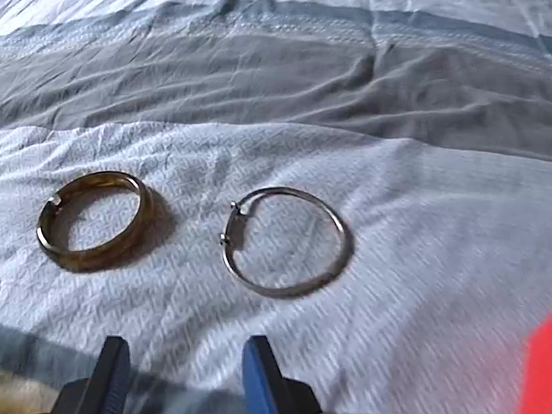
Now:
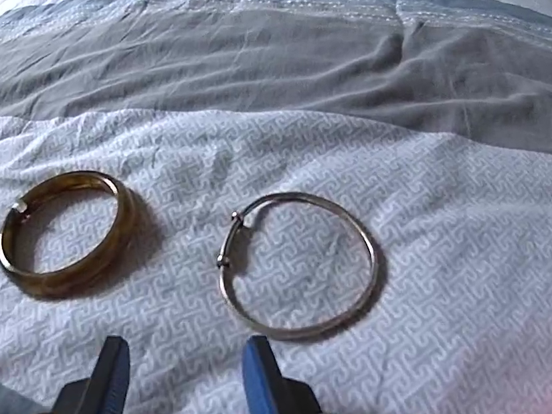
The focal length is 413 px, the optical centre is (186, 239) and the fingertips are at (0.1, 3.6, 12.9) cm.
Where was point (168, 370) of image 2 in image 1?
[185, 319]
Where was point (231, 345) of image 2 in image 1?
[234, 300]
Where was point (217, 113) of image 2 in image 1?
[217, 125]
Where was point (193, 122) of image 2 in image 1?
[197, 133]
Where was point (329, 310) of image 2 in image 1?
[308, 274]
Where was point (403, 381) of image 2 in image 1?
[367, 323]
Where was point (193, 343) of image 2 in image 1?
[204, 299]
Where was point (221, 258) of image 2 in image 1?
[223, 237]
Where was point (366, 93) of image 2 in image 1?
[340, 108]
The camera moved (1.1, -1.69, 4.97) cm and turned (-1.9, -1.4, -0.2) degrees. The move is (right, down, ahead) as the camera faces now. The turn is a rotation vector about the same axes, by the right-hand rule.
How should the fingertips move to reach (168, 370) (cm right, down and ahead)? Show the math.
In image 1: (185, 319)
Lens distortion: small
With the camera's turn undone = (185, 319) rotated by (1.9, 1.4, 0.2) degrees = (195, 305)
Shift in y = 305 − 370 = -65 px
Pixels from centre = 305 − 239 = 66 px
Depth = (focal length × move down − pixels from centre × move ahead) ÷ shift = (413 × (-1.69) − 66 × 4.97) ÷ (-65) = (-697.97 − 328.02) ÷ (-65) = -1025.99 ÷ (-65) = 15.8 cm
Right of the camera ≈ -0.7 cm
Down from the camera ≈ 5.2 cm
Offset = (right, down, depth) − fingertips = (-0.7, 5.2, 15.8) − (0.1, 3.6, 12.9) = (-0.8, 1.6, 2.9) cm
Between the fingers? no
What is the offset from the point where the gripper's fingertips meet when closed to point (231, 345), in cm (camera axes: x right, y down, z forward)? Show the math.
In image 1: (234, 300)
Lens distortion: small
With the camera's turn undone = (234, 300) rotated by (1.9, 1.4, 0.2) degrees = (244, 286)
Shift in y = 286 − 345 = -59 px
Pixels from centre = 286 − 239 = 47 px
Depth = (focal length × move down − pixels from centre × move ahead) ÷ shift = (413 × (-1.69) − 47 × 4.97) ÷ (-59) = (-697.97 − 233.59) ÷ (-59) = -931.56 ÷ (-59) = 15.8 cm
Right of the camera ≈ 1.8 cm
Down from the camera ≈ 4.2 cm
Offset = (right, down, depth) − fingertips = (1.8, 4.2, 15.8) − (0.1, 3.6, 12.9) = (1.7, 0.6, 2.9) cm
Between the fingers? no
